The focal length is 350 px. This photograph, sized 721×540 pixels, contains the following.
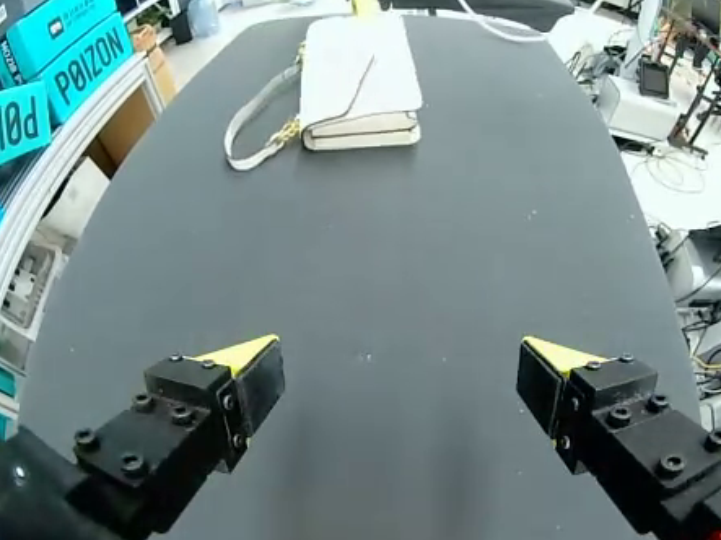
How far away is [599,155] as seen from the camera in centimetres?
34.3

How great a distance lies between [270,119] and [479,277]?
330 millimetres

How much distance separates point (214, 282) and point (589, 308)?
335 millimetres

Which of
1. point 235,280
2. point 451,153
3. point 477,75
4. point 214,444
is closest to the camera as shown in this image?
point 214,444

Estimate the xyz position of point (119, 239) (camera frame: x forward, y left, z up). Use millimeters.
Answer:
(332, 285, 24)

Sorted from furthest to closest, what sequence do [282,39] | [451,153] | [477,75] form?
[282,39], [477,75], [451,153]

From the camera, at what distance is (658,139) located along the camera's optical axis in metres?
1.304

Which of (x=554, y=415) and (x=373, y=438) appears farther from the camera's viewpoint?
(x=373, y=438)

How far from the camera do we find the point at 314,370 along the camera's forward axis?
0.828 feet

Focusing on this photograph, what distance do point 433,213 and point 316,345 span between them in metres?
0.161

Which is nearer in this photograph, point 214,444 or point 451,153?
point 214,444

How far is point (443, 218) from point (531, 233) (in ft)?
0.283

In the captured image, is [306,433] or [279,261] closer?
[306,433]

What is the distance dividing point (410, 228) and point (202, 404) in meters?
0.261

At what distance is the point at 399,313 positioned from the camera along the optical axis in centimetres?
27.0

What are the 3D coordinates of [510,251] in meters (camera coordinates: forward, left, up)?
(0.289, -0.134, 0.015)

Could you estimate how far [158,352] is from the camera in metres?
0.264

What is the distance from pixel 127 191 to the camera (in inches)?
14.64

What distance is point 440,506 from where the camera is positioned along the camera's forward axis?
19.3 cm

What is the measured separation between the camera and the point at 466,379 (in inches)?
9.36

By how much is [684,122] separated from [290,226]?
2.435 m

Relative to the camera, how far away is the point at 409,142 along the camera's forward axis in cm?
36.3

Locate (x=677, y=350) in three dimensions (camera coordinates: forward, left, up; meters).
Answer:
(0.214, -0.290, -0.091)
